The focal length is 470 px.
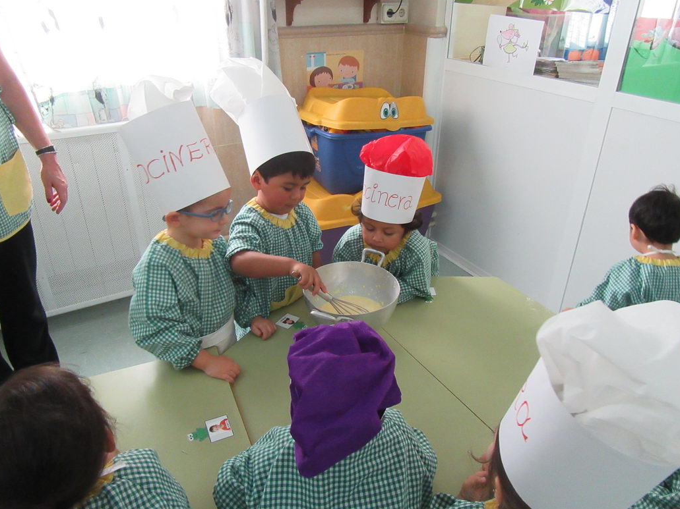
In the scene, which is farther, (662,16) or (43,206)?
(43,206)

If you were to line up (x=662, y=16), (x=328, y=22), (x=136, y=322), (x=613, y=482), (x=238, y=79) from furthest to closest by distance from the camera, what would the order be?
(x=328, y=22)
(x=662, y=16)
(x=238, y=79)
(x=136, y=322)
(x=613, y=482)

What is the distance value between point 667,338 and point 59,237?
6.44 feet

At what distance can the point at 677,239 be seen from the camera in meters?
1.35

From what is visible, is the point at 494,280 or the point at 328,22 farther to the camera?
the point at 328,22

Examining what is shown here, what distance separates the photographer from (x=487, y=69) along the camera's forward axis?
209 cm

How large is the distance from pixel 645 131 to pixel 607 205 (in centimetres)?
29

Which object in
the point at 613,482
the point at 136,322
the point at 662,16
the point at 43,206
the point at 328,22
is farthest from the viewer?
the point at 328,22

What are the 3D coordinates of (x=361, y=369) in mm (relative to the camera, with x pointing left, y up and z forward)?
(-27, -141, 579)

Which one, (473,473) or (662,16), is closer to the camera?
(473,473)

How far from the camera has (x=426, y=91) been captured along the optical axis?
235 centimetres

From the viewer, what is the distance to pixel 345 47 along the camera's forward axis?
2289 millimetres

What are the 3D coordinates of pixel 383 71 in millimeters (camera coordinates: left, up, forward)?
(-225, 946, 2448)

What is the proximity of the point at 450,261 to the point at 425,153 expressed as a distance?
138 cm

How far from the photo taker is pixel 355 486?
0.64 meters

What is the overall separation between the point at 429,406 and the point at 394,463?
0.86 feet

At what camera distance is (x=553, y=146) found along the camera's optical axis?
1.89m

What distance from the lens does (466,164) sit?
2327mm

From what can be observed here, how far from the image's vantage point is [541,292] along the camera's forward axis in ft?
6.89

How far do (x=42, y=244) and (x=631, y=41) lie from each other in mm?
2210

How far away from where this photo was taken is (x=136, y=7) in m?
1.75

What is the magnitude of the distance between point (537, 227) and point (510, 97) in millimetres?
569

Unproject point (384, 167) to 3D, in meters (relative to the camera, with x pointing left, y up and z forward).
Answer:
(-0.12, 0.23, 1.24)
